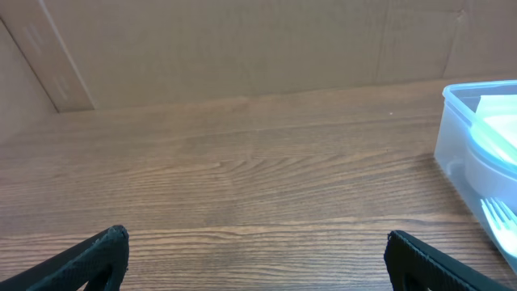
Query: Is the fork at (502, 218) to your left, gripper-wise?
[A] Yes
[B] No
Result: B
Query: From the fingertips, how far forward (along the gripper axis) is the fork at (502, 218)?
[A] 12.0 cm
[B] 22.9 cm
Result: A
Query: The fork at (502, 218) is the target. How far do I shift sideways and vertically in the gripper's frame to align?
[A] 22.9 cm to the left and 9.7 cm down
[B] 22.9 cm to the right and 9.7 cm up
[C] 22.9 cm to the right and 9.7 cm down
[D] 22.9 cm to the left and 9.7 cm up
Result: C
